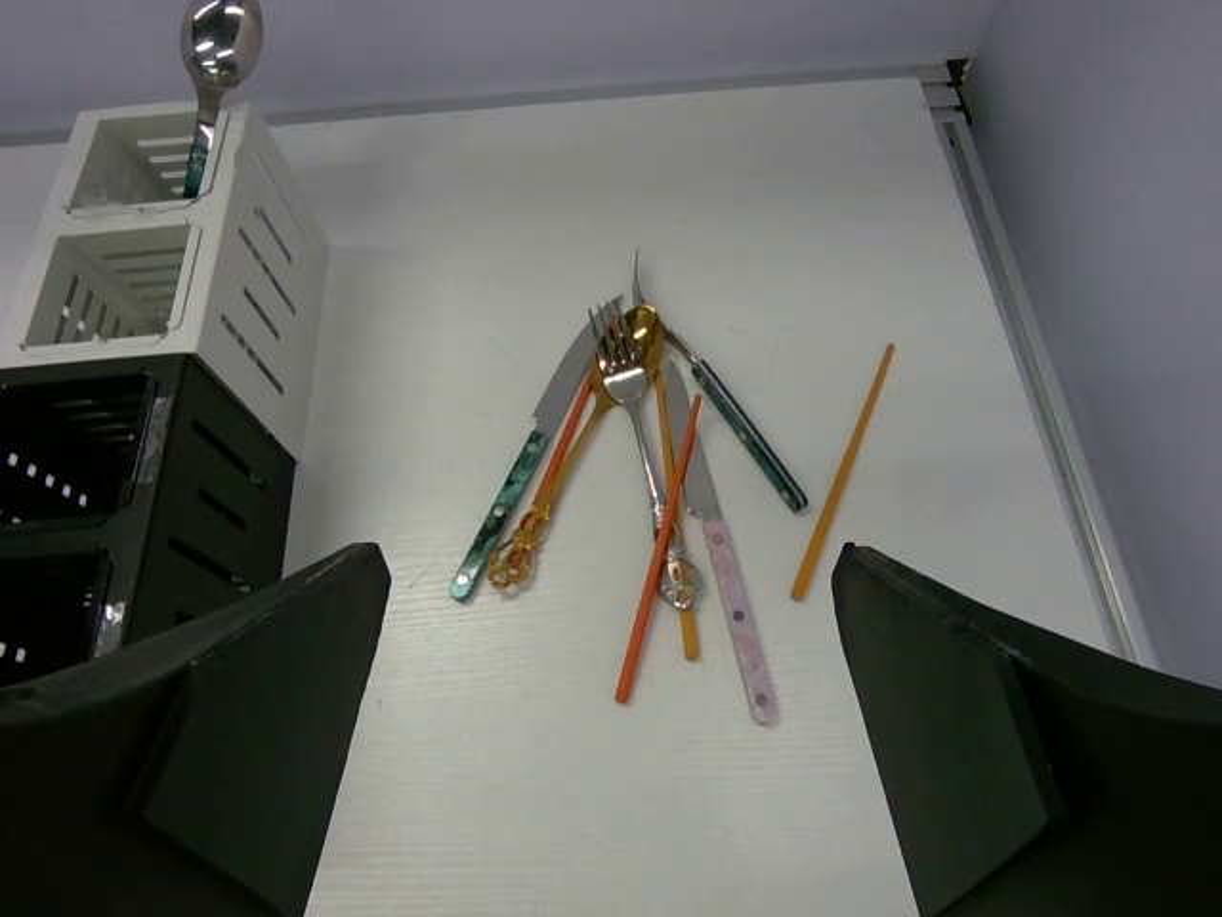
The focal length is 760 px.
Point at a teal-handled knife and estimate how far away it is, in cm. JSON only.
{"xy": [558, 396], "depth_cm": 48.8}
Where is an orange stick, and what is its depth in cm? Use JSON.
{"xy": [690, 438], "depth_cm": 46.3}
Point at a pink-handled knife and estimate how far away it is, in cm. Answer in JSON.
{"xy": [697, 488], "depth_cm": 45.3}
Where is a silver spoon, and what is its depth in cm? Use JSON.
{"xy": [214, 42], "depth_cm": 42.2}
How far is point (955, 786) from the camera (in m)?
0.095
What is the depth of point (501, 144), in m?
0.598
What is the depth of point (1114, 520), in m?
0.449
